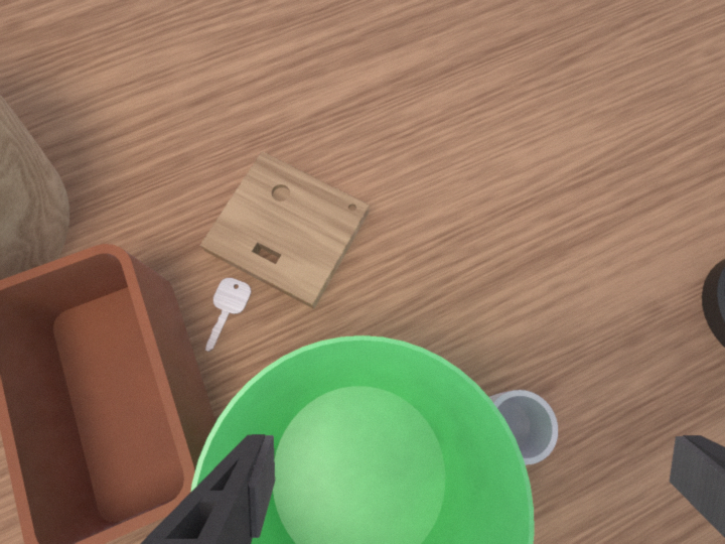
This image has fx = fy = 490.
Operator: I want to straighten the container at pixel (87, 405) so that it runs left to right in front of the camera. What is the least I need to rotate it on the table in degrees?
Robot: 67
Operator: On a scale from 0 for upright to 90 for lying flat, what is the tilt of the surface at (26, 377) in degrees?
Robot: 0
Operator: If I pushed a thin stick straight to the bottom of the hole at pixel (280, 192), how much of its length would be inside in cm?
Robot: 0.6
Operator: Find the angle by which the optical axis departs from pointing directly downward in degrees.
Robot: 16
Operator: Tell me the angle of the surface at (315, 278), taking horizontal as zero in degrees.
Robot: 0
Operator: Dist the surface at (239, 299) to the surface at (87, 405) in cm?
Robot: 12.6
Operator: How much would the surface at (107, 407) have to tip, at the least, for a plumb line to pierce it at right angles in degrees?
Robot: 0
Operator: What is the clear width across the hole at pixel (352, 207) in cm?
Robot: 0.6
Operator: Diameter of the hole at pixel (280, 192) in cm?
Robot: 1.4
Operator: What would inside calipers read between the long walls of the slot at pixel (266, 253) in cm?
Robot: 0.9
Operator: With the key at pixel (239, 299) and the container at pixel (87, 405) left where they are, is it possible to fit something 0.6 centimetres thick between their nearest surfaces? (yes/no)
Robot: yes
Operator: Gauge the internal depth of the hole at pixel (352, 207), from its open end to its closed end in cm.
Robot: 0.3
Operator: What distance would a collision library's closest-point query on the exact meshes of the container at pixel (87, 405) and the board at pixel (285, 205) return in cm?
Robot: 3.5
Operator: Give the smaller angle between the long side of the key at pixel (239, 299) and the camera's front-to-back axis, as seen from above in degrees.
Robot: 17
